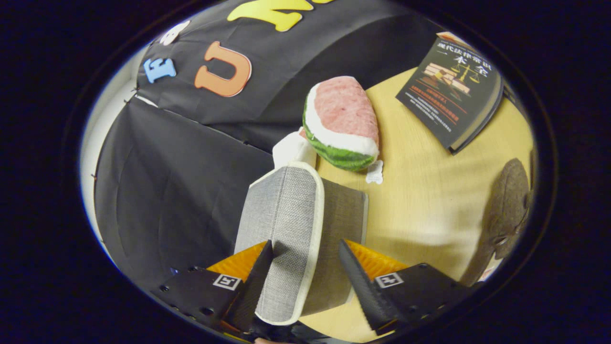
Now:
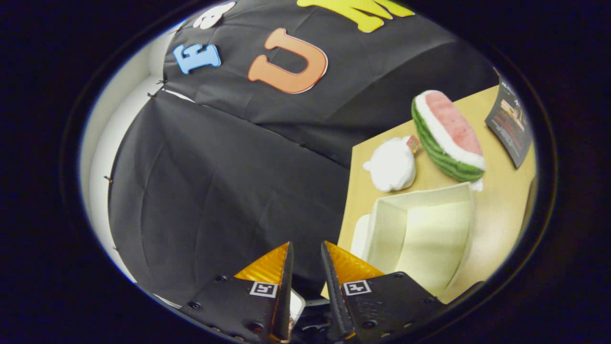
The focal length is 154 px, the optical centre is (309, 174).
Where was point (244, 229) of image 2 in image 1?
[197, 220]
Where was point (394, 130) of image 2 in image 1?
hidden
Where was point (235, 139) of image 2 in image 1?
[188, 139]
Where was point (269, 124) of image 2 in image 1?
[216, 124]
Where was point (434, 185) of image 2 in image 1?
[330, 175]
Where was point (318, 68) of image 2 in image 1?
[244, 73]
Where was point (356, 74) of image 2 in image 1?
[274, 73]
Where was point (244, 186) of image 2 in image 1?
[195, 181]
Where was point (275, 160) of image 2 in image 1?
[221, 157]
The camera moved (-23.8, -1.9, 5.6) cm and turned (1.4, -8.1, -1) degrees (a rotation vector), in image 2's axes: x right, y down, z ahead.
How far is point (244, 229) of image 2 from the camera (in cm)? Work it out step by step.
Same point in image 1: (197, 220)
Lens distortion: too large to triangulate
Depth ≈ 78.7 cm
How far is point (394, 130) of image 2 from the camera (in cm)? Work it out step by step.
Same point in image 1: hidden, so can't triangulate
Depth ≈ 55.8 cm
